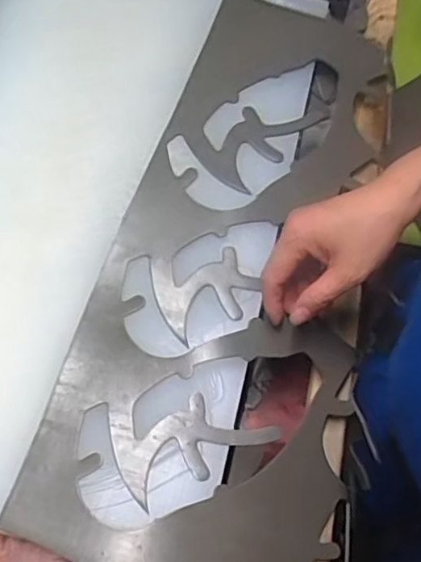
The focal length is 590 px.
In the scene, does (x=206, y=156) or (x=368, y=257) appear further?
(x=206, y=156)

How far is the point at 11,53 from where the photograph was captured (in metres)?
0.59

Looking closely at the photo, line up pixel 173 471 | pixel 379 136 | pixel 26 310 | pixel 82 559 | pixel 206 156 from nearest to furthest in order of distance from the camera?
pixel 82 559 → pixel 173 471 → pixel 26 310 → pixel 206 156 → pixel 379 136

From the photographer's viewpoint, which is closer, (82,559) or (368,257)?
(82,559)

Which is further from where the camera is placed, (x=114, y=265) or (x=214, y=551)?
(x=114, y=265)

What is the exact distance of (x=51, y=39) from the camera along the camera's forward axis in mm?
610

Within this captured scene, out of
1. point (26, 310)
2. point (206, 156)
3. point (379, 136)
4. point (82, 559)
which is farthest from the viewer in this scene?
point (379, 136)

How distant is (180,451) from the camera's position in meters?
0.43

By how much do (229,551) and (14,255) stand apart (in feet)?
0.98

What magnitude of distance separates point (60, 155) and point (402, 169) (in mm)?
297

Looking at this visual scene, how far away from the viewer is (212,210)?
1.784 ft

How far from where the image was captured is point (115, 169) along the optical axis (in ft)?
1.84

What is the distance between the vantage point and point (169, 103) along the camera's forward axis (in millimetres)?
601

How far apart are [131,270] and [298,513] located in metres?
0.24

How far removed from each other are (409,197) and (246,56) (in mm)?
278

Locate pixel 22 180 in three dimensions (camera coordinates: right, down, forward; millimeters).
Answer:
(-167, -86, 538)

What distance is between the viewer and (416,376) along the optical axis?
11.99 inches

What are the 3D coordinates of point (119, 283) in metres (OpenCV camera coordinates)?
(-0.077, 0.003, 0.500)

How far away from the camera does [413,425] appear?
0.30 m

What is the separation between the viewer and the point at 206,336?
0.48 meters

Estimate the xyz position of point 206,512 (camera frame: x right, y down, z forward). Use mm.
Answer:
(-3, 170, 414)

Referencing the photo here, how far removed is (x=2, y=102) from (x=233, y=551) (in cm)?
43.9

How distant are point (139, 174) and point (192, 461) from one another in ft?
0.88
